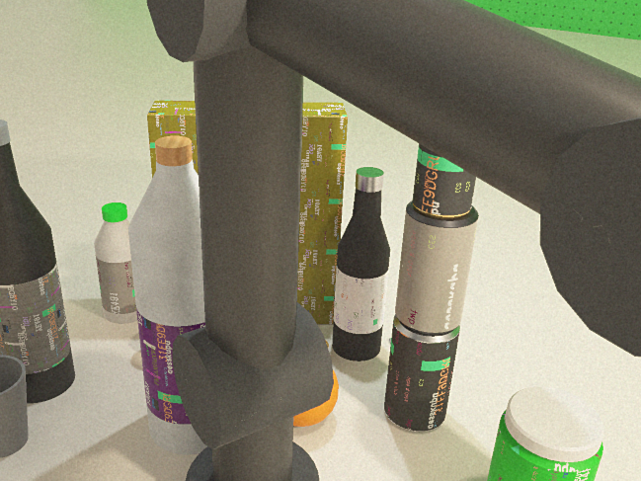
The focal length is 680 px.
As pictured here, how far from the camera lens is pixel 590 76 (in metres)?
0.28

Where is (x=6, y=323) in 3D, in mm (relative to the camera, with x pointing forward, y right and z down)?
(674, -317, 84)

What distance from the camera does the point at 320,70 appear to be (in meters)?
0.35

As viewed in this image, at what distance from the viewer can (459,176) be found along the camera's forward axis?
583mm

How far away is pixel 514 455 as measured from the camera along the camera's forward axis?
1.787ft

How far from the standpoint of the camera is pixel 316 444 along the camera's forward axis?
69.0 cm

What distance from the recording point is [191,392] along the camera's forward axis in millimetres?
533

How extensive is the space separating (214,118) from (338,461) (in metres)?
0.40

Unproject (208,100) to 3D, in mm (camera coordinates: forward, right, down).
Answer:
(415, -69, -86)

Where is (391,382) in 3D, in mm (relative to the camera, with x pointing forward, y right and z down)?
(702, 73, 147)

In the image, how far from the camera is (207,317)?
1.647ft

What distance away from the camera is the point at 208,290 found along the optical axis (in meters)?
0.49

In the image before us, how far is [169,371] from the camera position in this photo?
0.62m

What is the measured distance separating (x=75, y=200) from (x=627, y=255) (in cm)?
106.9

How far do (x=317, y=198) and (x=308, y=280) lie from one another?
0.11m
